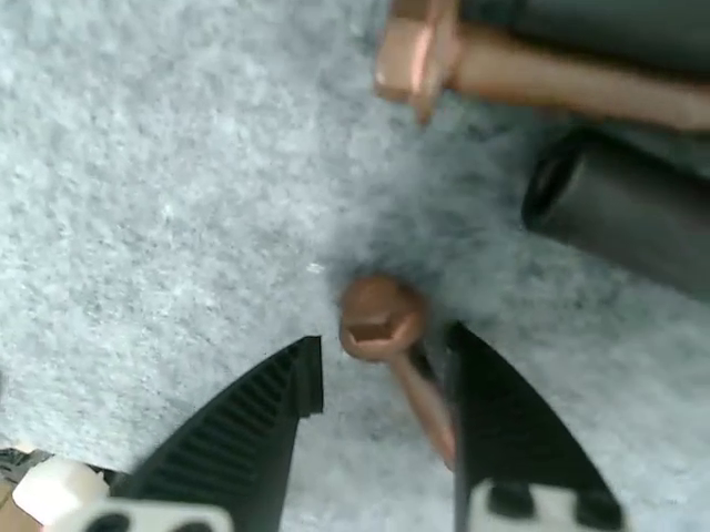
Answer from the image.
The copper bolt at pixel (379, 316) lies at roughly 4.0 inches from the camera.
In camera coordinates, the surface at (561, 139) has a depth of 3.2 inches.
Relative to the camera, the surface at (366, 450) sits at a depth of 6.6 inches.
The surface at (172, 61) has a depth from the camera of 3.6 inches.
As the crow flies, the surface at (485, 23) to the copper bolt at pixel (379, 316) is 2.2 inches.
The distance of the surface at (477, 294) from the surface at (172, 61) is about 3.0 inches.
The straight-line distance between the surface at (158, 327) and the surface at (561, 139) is 4.7 inches.
